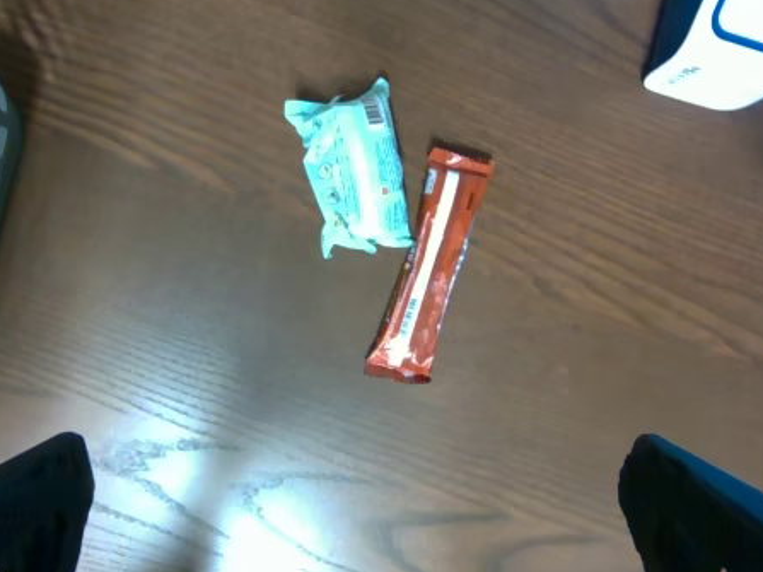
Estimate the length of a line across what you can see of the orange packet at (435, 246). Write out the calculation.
Physical span ≈ 18.1 cm
Edges: (395, 379), (463, 155)
Apparent span = √((463 - 395)² + (379 - 155)²) = 234 px
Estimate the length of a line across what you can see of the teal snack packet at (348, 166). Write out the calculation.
Physical span ≈ 11.1 cm
Edges: (336, 98), (365, 250)
Apparent span = √((365 - 336)² + (250 - 98)²) = 155 px
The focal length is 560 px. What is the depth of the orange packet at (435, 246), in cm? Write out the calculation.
Distance = focal length · physical span / apparent span = 560 · 18.1 / 234 = 43.3 cm
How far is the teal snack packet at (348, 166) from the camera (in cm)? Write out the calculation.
Distance = focal length · physical span / apparent span = 560 · 11.1 / 155 = 40.1 cm
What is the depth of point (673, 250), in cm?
45.5
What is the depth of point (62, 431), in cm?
41.1
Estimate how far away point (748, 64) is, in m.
0.386
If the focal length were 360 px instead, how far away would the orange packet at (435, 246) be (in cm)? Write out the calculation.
Distance = focal length · physical span / apparent span = 360 · 18.1 / 234 = 27.8 cm
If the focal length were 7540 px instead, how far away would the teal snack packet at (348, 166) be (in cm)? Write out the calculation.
Distance = focal length · physical span / apparent span = 7540 · 11.1 / 155 = 540.0 cm
